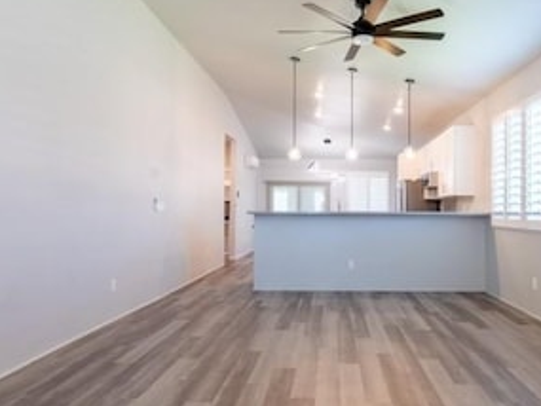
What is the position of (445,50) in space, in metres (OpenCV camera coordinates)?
(1.82, -1.56, 4.82)

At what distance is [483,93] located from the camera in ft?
20.2

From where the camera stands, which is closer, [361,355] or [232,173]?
[361,355]

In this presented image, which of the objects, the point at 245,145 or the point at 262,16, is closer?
the point at 262,16

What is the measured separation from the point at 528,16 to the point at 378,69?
2.22m

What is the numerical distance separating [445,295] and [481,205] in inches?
53.2

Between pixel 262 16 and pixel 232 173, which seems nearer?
pixel 262 16

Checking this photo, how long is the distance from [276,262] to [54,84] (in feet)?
11.7

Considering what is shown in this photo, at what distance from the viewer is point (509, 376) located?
2.89 m

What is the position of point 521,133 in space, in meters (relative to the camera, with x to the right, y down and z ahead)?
(2.74, -0.75, 4.94)

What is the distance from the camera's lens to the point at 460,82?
19.2 ft

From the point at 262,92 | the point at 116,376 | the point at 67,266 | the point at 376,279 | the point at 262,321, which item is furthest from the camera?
the point at 262,92

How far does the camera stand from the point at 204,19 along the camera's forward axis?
16.7 ft

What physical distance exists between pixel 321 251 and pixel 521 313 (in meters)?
2.62

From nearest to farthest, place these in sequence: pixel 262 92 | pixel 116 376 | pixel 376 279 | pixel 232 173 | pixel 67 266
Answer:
pixel 116 376 → pixel 67 266 → pixel 376 279 → pixel 262 92 → pixel 232 173

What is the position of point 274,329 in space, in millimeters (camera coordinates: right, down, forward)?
(66, 1145, 4308)

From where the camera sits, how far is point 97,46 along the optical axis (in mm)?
4324

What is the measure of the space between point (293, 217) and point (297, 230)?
186 mm

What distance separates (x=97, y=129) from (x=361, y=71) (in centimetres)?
328

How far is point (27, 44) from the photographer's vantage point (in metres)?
3.47

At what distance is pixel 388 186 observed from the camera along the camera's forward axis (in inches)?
514

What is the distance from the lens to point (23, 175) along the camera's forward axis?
135 inches

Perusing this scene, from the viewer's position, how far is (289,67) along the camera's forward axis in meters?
6.30
